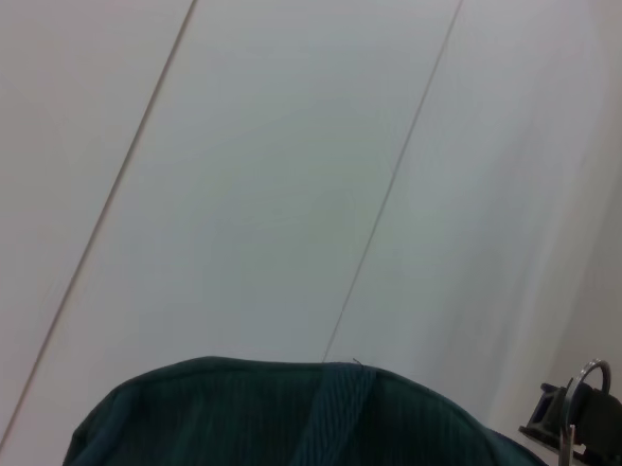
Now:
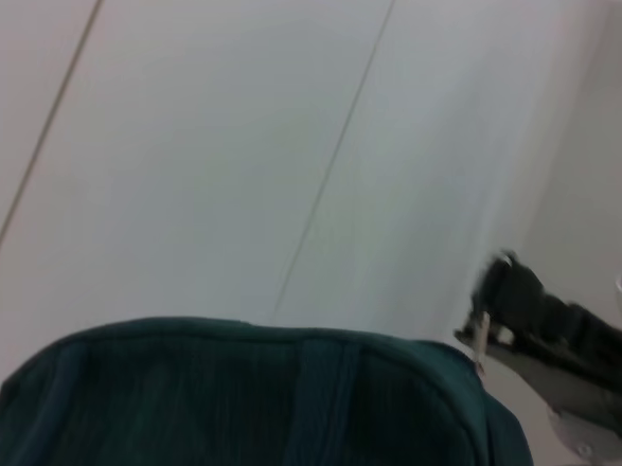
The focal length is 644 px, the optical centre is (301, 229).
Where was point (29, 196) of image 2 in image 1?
[99, 253]
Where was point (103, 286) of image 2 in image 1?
[161, 339]
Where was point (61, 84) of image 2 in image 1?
[133, 150]
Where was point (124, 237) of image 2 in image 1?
[182, 292]
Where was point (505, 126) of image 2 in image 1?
[555, 185]
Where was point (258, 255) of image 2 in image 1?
[307, 311]
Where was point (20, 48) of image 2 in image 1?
[98, 118]
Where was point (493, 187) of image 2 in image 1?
[543, 246]
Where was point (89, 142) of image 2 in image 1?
[155, 203]
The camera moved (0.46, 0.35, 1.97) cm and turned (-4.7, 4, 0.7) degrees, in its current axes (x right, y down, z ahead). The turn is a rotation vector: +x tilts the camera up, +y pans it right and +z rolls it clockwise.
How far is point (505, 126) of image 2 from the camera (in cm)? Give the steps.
In image 1: (555, 185)
Lens distortion: small
Without the rotation = (555, 185) rotated by (4.7, -4, -0.7) degrees = (506, 130)
Shift in y = 130 - 126 = 4 px, too small to triangulate
Estimated depth ≈ 122.9 cm
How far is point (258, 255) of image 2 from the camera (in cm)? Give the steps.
In image 1: (307, 311)
Lens distortion: small
Without the rotation = (307, 311) rotated by (4.7, -4, -0.7) degrees = (263, 258)
Shift in x = 263 - 258 = 5 px, too small to triangulate
Estimated depth ≈ 69.5 cm
